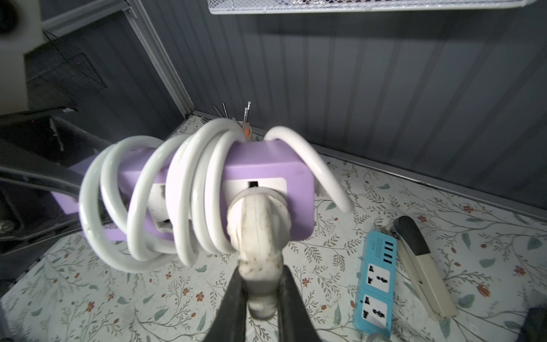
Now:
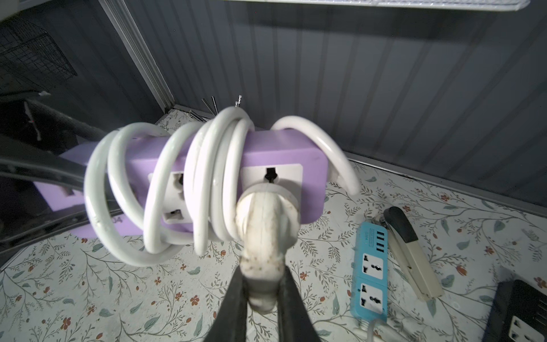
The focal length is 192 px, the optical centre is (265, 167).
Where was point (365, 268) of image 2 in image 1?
[370, 279]
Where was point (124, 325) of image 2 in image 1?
[137, 313]
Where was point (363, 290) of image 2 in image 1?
[366, 302]
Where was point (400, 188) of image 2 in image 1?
[416, 197]
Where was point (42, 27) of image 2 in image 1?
[81, 46]
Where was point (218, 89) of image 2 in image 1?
[232, 95]
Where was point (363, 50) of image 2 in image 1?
[371, 53]
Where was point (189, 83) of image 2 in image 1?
[206, 91]
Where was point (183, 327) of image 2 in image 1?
[188, 321]
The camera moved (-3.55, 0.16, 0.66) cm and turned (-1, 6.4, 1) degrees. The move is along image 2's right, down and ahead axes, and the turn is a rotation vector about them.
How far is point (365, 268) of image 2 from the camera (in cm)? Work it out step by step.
In image 1: (370, 279)
Lens distortion: small, but non-square pixels can throw off triangulation
Estimated depth ≈ 35.2 cm
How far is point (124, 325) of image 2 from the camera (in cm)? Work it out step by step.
In image 1: (137, 313)
Lens distortion: small, but non-square pixels can throw off triangulation
Estimated depth ≈ 36.3 cm
